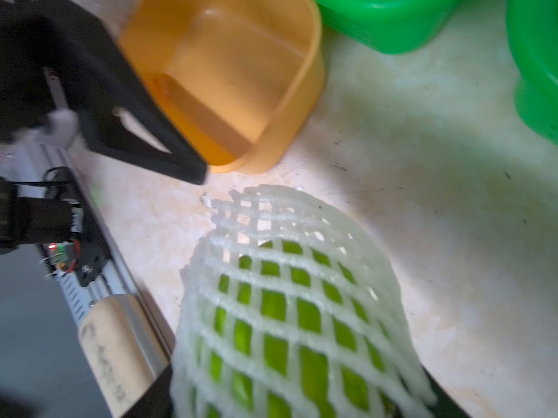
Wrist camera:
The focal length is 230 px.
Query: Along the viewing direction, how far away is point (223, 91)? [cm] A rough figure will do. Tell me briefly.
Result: The camera is 29 cm from point (223, 91).
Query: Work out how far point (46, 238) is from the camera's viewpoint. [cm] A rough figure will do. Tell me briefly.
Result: It's about 34 cm away.
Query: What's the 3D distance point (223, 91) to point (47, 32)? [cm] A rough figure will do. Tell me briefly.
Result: Around 21 cm.
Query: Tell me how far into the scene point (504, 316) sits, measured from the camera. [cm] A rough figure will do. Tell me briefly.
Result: The camera is 17 cm from point (504, 316).
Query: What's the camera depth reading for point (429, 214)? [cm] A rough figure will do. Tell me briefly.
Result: I'd say 20 cm.
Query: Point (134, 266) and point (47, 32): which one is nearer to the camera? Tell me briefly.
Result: Point (47, 32) is closer to the camera.
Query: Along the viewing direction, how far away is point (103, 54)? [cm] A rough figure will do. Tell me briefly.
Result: Somewhere near 10 cm.
